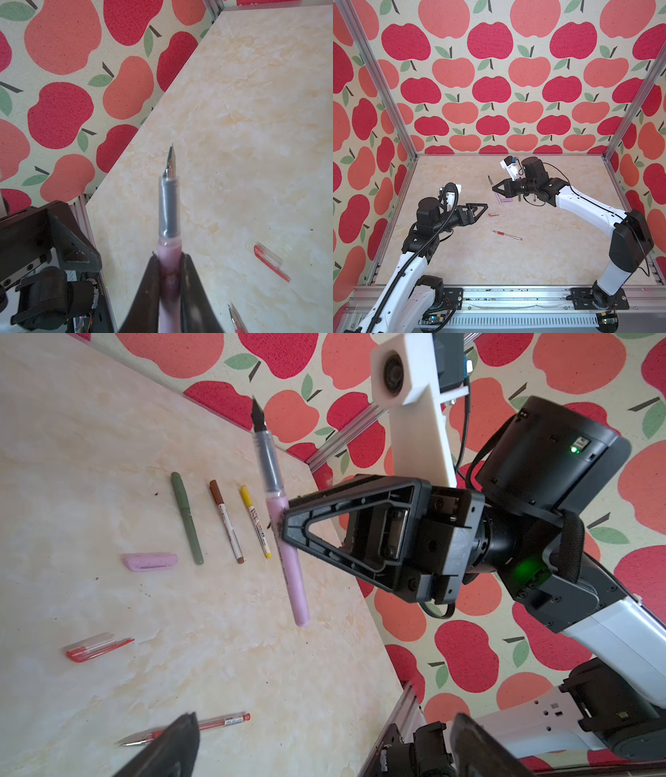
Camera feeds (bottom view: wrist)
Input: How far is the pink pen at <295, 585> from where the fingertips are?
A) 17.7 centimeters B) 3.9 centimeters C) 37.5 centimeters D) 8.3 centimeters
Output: D
